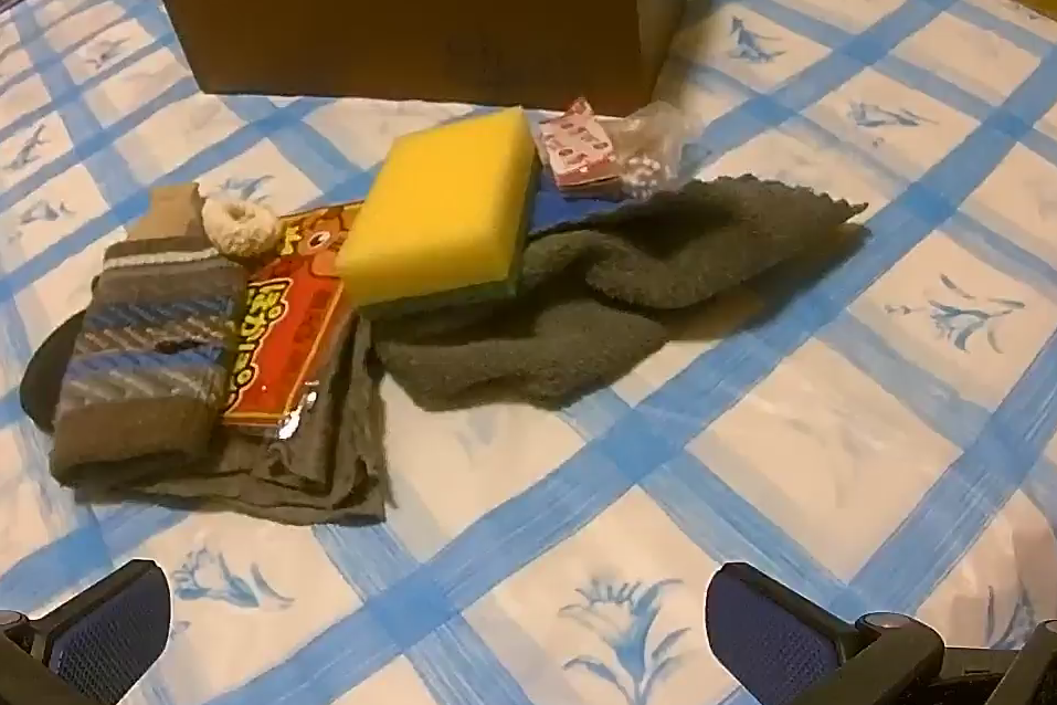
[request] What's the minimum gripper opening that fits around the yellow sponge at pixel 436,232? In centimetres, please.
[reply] 8.0cm
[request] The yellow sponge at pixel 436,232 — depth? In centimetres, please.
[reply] 32.9cm
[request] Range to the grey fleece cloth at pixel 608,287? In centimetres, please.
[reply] 35.1cm
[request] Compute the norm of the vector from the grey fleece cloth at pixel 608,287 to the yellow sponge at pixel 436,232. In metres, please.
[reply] 0.080m
